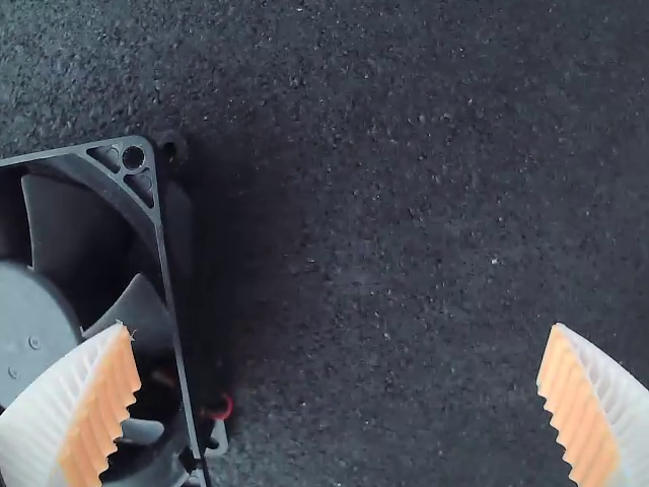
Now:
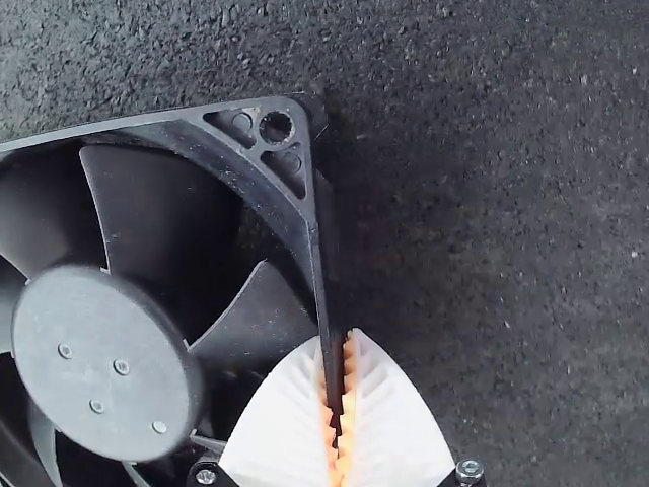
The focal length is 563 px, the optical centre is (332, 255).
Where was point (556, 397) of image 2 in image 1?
[446, 394]
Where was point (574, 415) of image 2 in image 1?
[467, 410]
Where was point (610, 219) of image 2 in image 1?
[464, 234]
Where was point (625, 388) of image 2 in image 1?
[513, 381]
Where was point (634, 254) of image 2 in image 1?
[494, 261]
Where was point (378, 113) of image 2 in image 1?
[251, 175]
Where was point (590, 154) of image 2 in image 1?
[436, 181]
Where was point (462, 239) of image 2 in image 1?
[333, 269]
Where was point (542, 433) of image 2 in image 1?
[440, 428]
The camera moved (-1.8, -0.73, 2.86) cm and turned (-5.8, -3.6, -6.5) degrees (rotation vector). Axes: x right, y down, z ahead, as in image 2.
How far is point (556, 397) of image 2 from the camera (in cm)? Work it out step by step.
Match in image 1: (446, 394)
Lens distortion: too large to triangulate
Depth by eye ≈ 12.7 cm
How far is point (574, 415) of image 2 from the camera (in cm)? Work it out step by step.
Match in image 1: (467, 410)
Lens distortion: too large to triangulate
Depth by eye ≈ 12.8 cm
